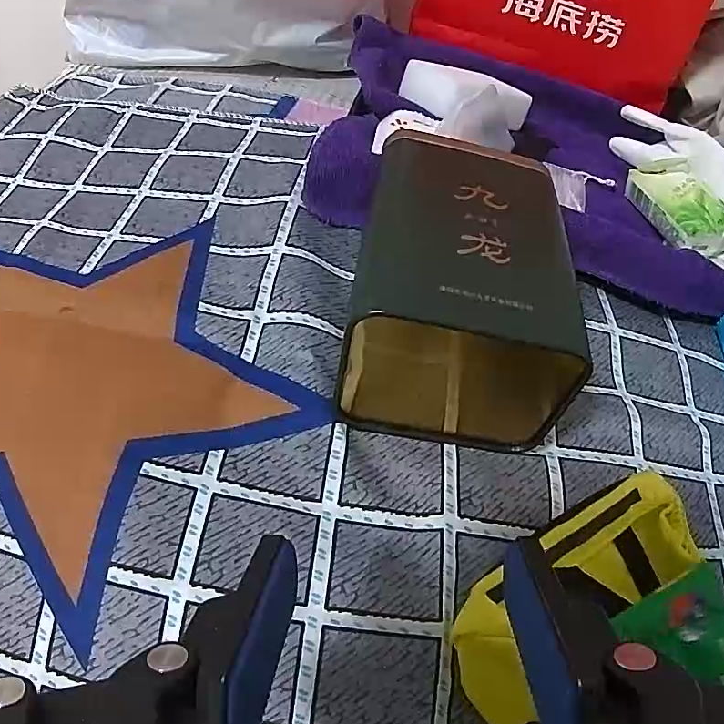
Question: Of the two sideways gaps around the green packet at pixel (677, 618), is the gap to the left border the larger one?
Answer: Yes

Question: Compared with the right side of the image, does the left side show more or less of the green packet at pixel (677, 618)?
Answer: Less

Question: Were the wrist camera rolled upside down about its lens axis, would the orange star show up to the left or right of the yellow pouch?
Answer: Right

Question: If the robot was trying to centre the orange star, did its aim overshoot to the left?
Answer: No

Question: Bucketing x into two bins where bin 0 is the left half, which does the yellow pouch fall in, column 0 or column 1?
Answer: Column 1

